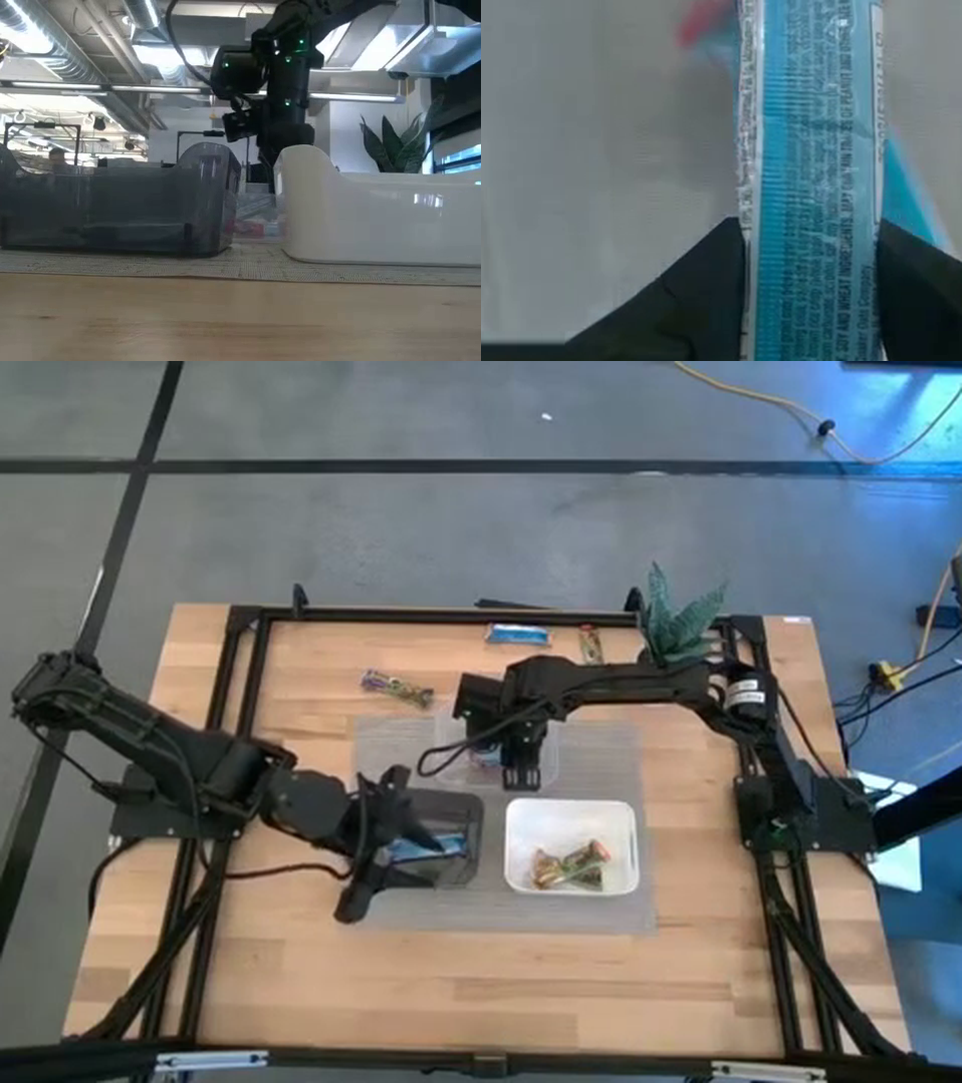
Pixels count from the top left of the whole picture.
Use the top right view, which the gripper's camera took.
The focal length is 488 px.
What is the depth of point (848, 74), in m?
0.097
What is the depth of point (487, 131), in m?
0.144
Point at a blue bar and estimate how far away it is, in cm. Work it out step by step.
Position in the image: (811, 184)
Endpoints: (737, 169), (883, 169)
Size in the image = 883 - 737 = 146 px
Physical size ≈ 2.9 cm
Depth = focal length × physical size / size in the image = 488 × 2.9 / 146 = 9.7 cm
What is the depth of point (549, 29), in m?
0.137
